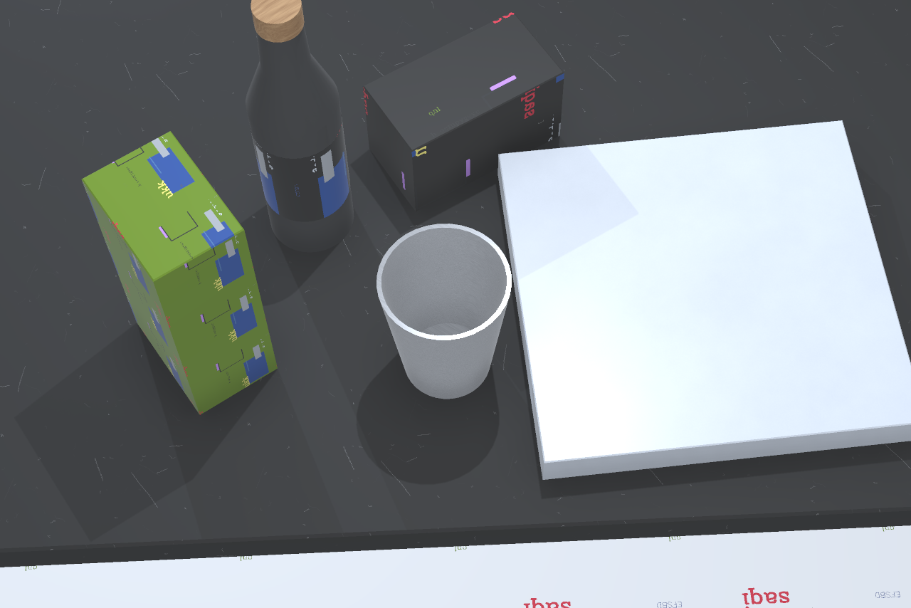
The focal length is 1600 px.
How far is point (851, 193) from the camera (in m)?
1.116
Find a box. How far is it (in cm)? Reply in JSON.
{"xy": [702, 300], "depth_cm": 107.5}
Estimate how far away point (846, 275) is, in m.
1.083
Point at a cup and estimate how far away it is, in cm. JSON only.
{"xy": [443, 302], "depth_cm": 107.7}
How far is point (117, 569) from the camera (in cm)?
188.9
